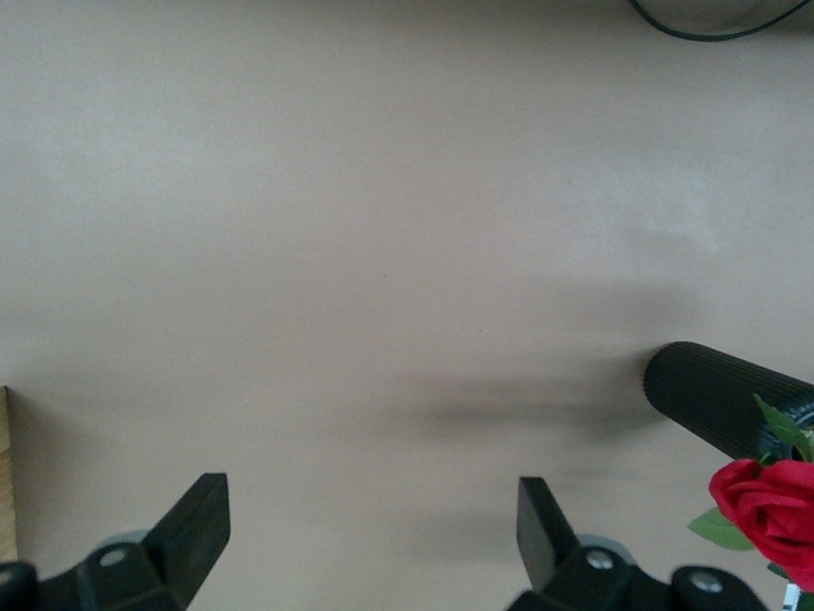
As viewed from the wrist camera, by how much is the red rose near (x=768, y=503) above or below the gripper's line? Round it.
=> Down by 5 centimeters
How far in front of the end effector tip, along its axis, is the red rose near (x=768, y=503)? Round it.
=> 8 centimeters
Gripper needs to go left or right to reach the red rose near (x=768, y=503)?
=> Right
